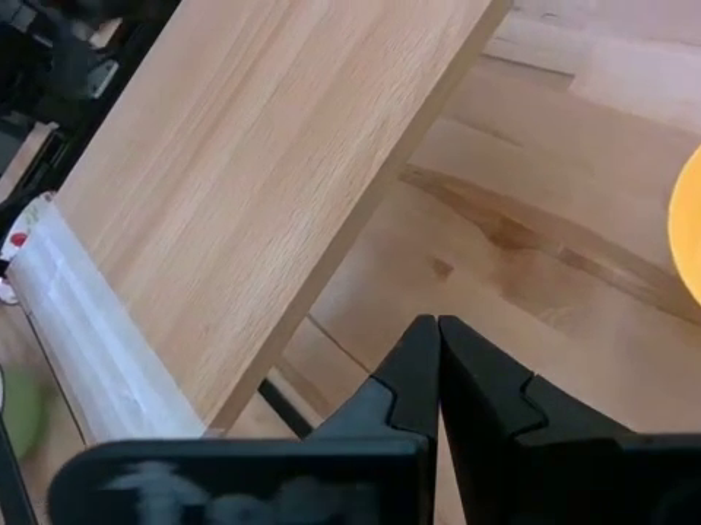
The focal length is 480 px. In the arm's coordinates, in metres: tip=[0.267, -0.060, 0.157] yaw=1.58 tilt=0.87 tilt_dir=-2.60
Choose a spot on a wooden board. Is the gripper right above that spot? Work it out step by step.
Wooden board: pixel (259, 161)
Going straight down, the gripper lands at: (590, 397)
Offset right in the image: about -0.088 m
Offset up in the image: about 0.087 m
Image right, in the arm's axes = (cos(yaw), sin(yaw)) = (cos(1.58), sin(1.58)) = (-0.009, 1.000)
Image up, in the arm's axes = (-sin(yaw), cos(yaw)) = (-1.000, -0.009)
Move = offset right * image right + offset up * image up = -0.088 * (-0.009, 1.000) + 0.087 * (-1.000, -0.009) = (-0.086, -0.089) m
Target = tip + move = (0.267, -0.060) + (-0.086, -0.089) = (0.181, -0.149) m
Distance to move = sqrt((-0.086)^2 + (-0.089)^2) = 0.124 m
Lined up (within 0.02 m)? 0.124 >= 0.02, so no
